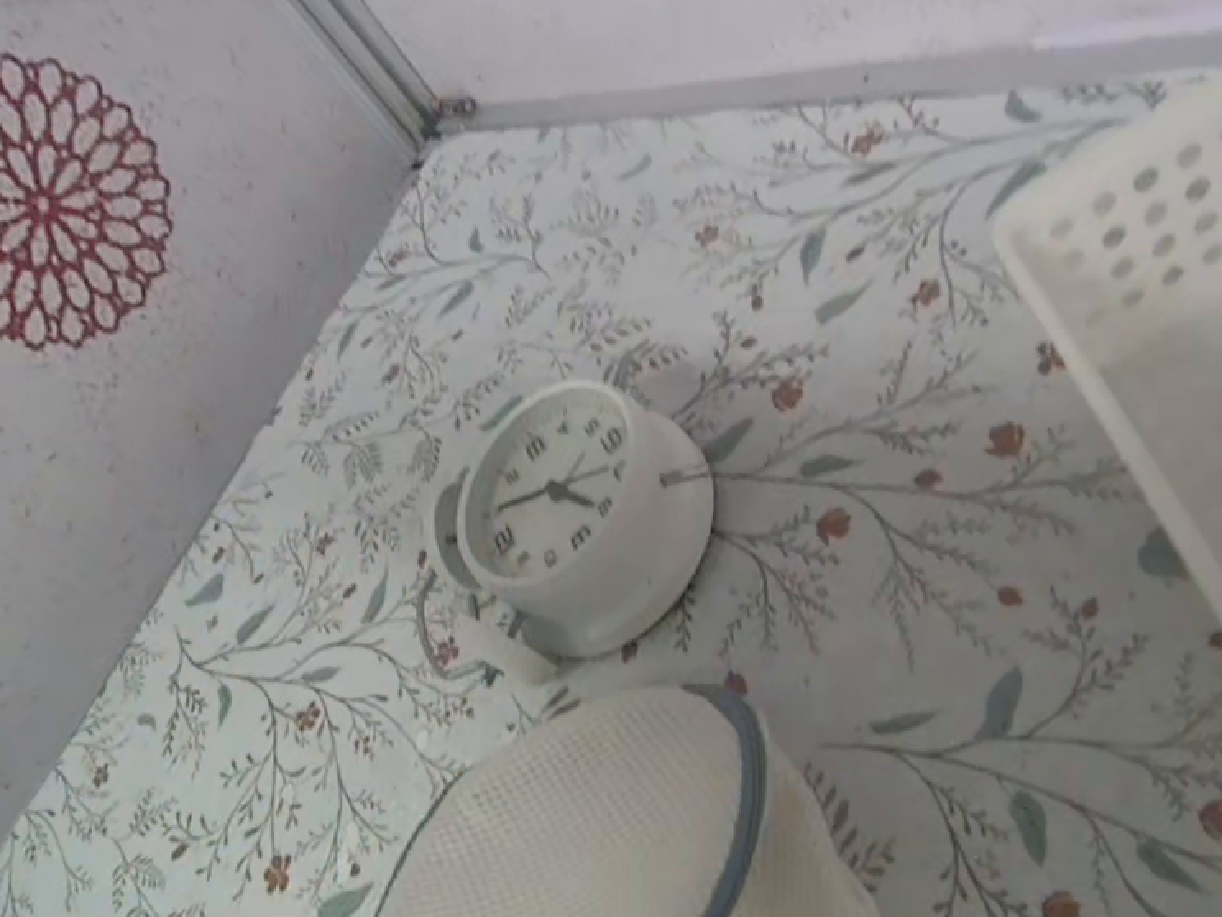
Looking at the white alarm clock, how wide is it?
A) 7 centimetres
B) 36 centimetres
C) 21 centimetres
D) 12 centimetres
D
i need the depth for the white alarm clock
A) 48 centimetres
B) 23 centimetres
A
